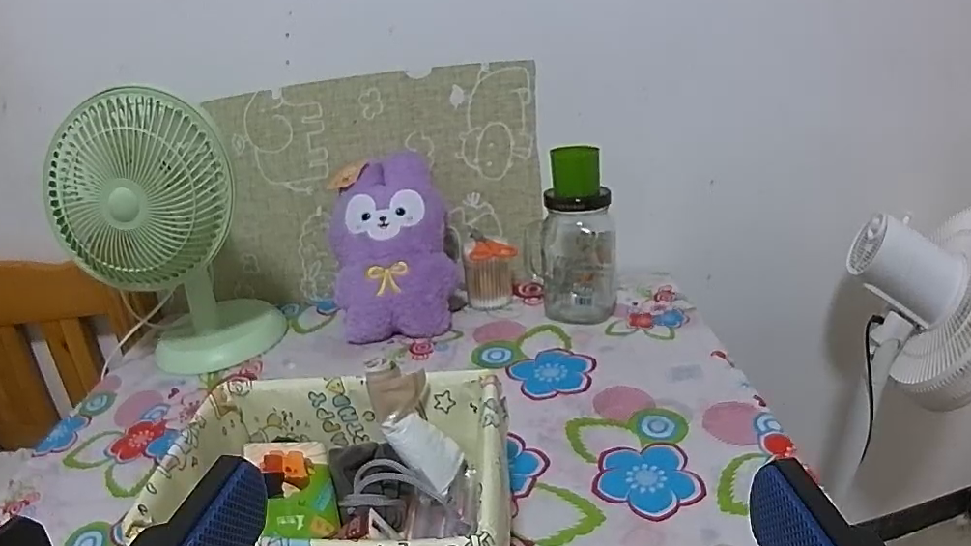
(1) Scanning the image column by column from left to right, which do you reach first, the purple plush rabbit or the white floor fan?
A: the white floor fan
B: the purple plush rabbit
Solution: B
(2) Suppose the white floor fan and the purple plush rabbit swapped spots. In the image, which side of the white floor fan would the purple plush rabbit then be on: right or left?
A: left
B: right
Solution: B
